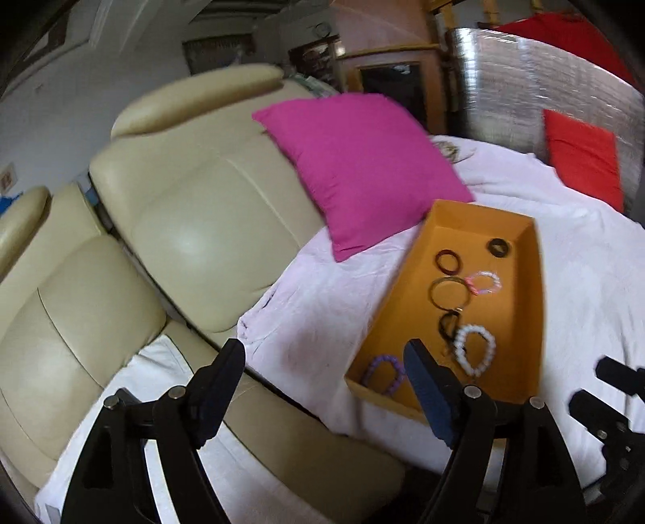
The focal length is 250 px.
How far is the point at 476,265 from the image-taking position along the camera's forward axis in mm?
340

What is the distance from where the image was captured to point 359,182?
0.40 meters

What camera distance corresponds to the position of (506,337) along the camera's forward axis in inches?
9.65

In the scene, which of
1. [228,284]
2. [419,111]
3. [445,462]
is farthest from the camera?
[419,111]

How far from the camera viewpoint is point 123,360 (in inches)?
13.77

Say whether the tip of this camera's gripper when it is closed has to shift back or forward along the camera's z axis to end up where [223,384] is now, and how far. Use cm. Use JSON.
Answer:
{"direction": "back", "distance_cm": 4.6}

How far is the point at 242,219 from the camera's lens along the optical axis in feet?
1.35

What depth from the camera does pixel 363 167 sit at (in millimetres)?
404

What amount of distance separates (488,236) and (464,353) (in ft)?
0.84

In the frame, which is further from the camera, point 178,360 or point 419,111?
point 419,111

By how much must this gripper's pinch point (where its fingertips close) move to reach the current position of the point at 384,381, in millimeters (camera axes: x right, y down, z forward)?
(73, 86, 132)

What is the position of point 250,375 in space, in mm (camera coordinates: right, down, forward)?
(-122, 171, 392)

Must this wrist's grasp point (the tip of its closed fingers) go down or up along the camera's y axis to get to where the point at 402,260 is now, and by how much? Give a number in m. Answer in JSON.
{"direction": "up", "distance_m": 0.062}

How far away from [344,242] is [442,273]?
0.579 feet

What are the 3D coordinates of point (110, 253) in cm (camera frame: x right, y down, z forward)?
(-45.0, -5.0, 38.5)

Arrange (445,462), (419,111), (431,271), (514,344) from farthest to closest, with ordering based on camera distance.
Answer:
(419,111)
(431,271)
(514,344)
(445,462)

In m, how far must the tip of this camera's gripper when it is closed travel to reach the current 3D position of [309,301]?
0.26

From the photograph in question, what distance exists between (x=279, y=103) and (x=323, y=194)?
247mm

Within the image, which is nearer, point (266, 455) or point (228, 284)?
point (266, 455)

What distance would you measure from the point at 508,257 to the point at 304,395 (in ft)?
1.29

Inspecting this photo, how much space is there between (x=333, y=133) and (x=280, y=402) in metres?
0.46

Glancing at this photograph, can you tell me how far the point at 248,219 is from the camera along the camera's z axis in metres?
0.42

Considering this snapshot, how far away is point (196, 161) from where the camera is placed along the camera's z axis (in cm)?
43.2

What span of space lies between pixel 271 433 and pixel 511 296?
37.4 cm

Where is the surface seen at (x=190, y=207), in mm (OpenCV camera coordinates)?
(-232, -122, 383)

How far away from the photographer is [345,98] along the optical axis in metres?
0.44

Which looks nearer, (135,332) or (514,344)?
(514,344)
